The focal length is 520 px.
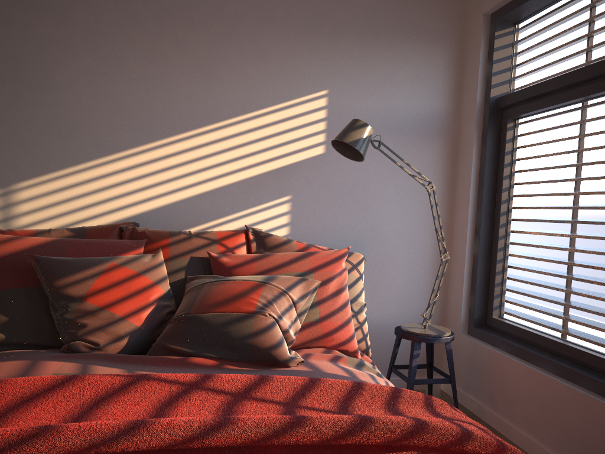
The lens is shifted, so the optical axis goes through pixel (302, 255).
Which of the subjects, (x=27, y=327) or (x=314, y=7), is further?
(x=314, y=7)

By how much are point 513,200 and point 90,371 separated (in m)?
2.44

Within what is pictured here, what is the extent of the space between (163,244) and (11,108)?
1.12 meters

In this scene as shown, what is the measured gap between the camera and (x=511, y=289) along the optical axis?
3049mm

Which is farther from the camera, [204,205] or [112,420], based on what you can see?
[204,205]

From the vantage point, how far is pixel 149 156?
2980 mm

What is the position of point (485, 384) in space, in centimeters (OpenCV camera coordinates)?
(104, 73, 297)

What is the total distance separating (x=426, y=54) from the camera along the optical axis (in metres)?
3.26

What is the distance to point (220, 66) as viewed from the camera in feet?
9.89

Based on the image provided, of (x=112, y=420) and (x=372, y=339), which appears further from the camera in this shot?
(x=372, y=339)

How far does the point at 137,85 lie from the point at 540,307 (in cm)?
252

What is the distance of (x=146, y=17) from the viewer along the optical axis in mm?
2910

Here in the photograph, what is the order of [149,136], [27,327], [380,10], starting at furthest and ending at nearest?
[380,10] > [149,136] > [27,327]

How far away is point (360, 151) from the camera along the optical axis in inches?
102

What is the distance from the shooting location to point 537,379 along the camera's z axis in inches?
99.7

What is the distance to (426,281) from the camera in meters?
3.40

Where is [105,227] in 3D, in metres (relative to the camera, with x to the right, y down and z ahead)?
(-1.04, -0.15, 2.77)

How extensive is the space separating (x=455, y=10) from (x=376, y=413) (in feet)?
9.07

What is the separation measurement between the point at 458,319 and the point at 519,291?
453mm

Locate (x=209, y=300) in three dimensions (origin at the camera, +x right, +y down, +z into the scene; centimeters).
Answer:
(-39, 19, 220)

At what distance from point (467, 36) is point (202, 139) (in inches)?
70.1

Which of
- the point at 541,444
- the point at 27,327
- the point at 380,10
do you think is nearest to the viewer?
the point at 27,327

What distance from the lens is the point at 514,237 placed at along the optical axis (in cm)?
303
